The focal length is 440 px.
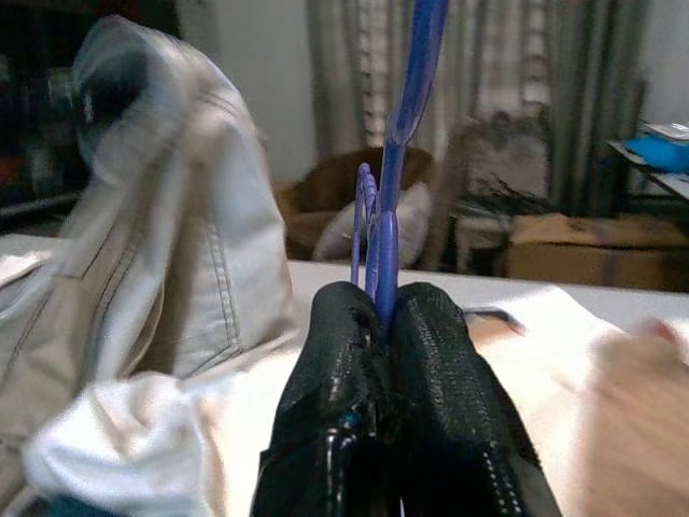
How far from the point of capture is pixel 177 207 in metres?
0.294

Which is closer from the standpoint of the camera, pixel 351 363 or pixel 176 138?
pixel 351 363

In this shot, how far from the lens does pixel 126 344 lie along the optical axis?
28.5cm

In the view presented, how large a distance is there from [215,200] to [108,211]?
0.223 feet

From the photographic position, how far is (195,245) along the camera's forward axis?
0.310m

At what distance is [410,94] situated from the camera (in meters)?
0.082

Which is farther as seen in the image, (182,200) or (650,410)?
(182,200)

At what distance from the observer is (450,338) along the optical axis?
0.073 metres

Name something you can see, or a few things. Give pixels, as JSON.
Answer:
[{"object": "blue wire", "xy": [392, 162]}]

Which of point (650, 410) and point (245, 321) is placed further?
point (245, 321)

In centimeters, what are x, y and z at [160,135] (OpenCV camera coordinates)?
(-11.6, -7.9, 28.0)

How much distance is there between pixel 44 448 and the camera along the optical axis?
0.183 meters

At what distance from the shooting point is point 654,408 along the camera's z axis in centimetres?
15.8

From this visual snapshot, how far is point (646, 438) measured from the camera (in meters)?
0.145

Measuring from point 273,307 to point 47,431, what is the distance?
0.158 meters

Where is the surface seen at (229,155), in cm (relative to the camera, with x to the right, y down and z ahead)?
(-7.7, -7.1, 30.2)

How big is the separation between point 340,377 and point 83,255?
27.5 centimetres

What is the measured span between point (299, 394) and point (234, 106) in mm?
278
